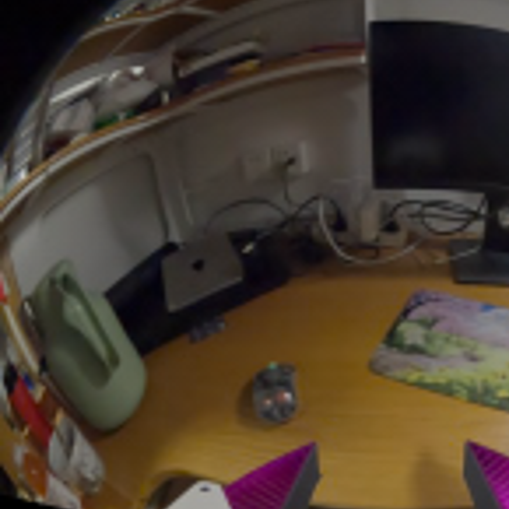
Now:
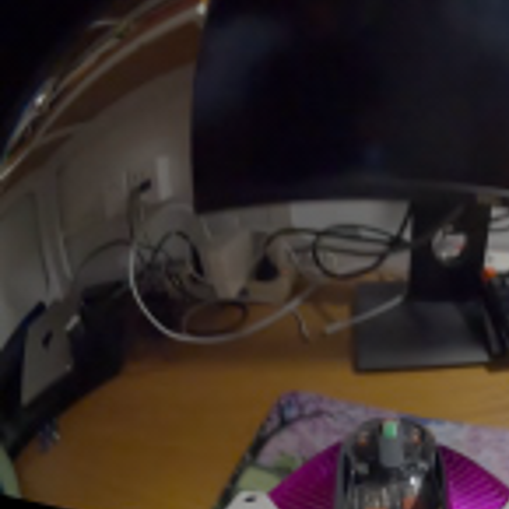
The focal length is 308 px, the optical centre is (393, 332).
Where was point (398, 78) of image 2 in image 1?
[485, 132]
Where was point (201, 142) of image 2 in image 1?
[381, 150]
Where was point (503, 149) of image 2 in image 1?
out of view
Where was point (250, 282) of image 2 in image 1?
[381, 233]
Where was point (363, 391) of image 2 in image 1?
[460, 292]
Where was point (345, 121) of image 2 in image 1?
[460, 152]
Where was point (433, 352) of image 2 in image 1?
[498, 277]
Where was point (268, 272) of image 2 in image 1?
[393, 227]
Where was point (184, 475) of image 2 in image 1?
[360, 327]
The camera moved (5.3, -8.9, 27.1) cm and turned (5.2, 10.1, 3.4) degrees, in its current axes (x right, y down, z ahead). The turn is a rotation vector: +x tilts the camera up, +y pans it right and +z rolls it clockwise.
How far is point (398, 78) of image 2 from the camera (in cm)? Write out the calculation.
In image 1: (485, 132)
Lens distortion: too large to triangulate
Depth by eye ≈ 18.8 cm
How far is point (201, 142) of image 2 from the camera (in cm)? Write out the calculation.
In image 1: (381, 150)
Lens distortion: too large to triangulate
Depth by eye ≈ 19.0 cm
